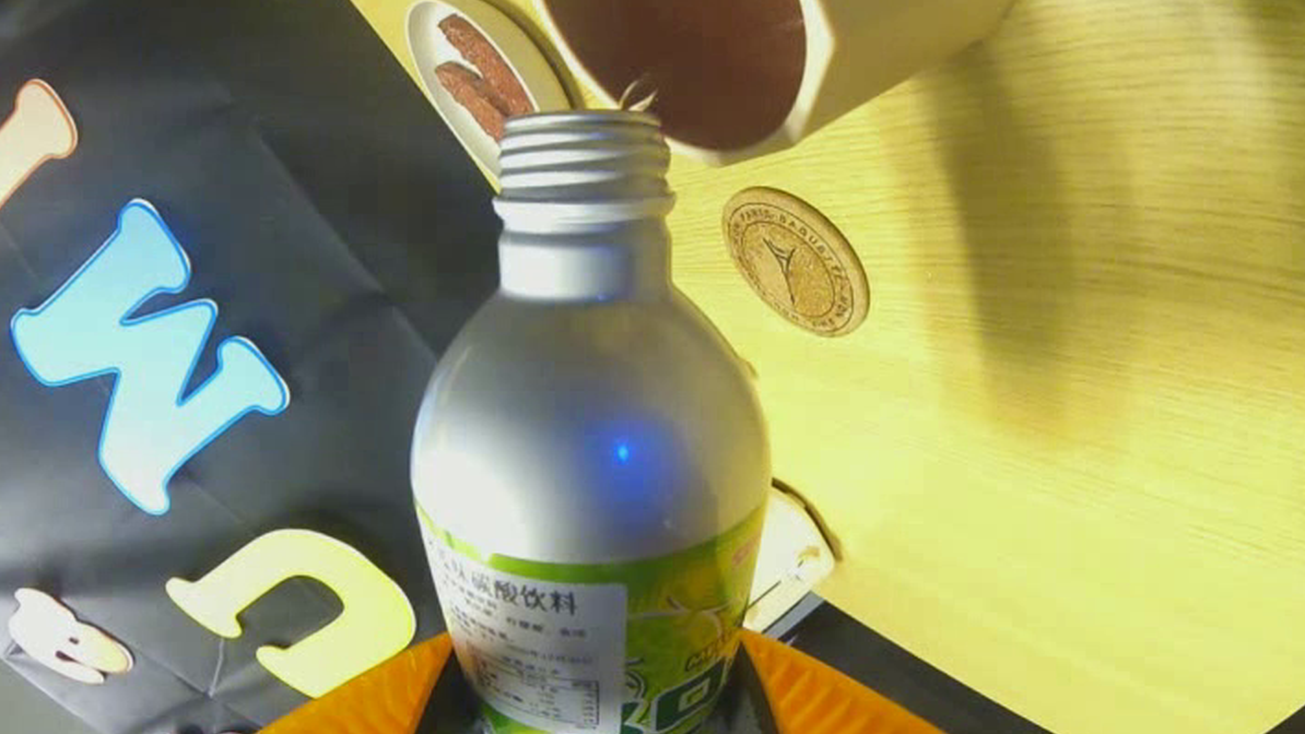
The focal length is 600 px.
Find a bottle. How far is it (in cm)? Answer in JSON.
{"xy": [588, 434], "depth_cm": 8.2}
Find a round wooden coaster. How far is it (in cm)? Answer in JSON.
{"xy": [793, 253], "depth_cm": 29.7}
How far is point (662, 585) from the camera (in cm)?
8.9
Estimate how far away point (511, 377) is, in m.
0.09
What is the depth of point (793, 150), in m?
0.24
